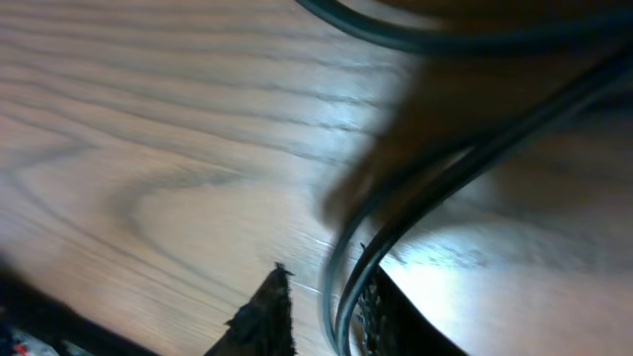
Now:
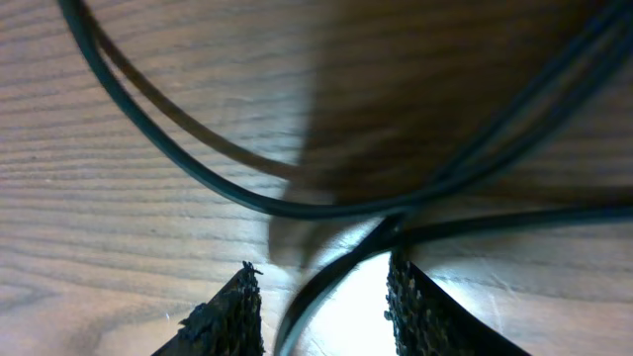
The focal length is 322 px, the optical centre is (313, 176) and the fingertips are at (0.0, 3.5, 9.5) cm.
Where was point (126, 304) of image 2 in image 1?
[164, 165]
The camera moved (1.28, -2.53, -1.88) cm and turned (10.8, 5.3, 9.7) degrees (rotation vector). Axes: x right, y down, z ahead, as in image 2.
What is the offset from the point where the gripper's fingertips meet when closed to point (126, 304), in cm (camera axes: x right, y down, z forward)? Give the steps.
Same point in image 1: (164, 165)
Lens distortion: small
Corrected for the turn = (164, 165) rotated by (-10.8, -5.3, -9.7) degrees = (128, 257)
Parallax in y = 257 - 304 = -47 px
Pixels from centre = 257 - 176 = 81 px
Depth = (focal length * move down - pixels from centre * move ahead) / parallax = (322 * (-2.53) - 81 * (-1.88)) / (-47) = (-814.66 - (-152.28)) / (-47) = -662.38 / (-47) = 14.1 cm
Right of the camera = (x - centre x) * depth / focal length = (126 - 313) * 14.1 / 322 = -8.2 cm
Down from the camera = (y - centre y) * depth / focal length = (304 - 176) * 14.1 / 322 = 5.6 cm
From the fingertips = (right, down, depth) - fingertips = (-8.2, 5.6, 14.1) - (0.0, 3.5, 9.5) = (-8.2, 2.1, 4.6) cm
Between the fingers? no
